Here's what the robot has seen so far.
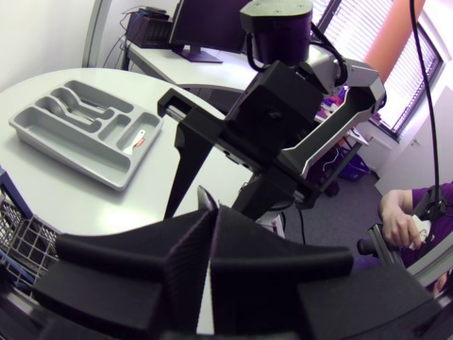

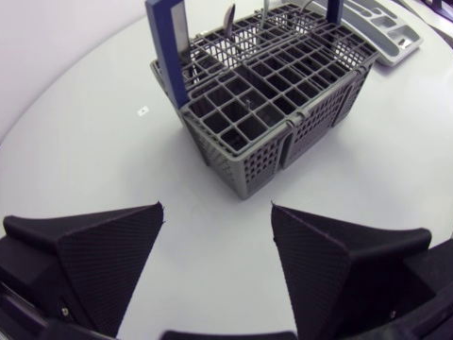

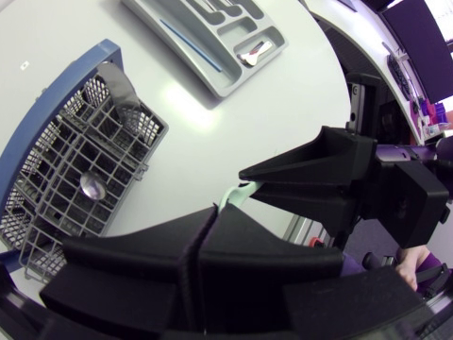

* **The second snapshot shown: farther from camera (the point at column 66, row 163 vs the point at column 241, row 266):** The point at column 66, row 163.
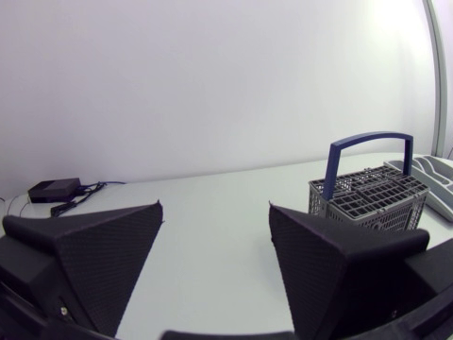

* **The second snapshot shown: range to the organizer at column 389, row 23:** 34.0 cm.
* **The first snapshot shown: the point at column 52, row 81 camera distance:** 53.5 cm.
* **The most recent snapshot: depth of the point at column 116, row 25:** 59.5 cm.
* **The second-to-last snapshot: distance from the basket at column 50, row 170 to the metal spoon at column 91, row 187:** 5.9 cm.
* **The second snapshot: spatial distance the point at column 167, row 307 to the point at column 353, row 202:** 25.7 cm.
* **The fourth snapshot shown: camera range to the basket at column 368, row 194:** 30.5 cm.
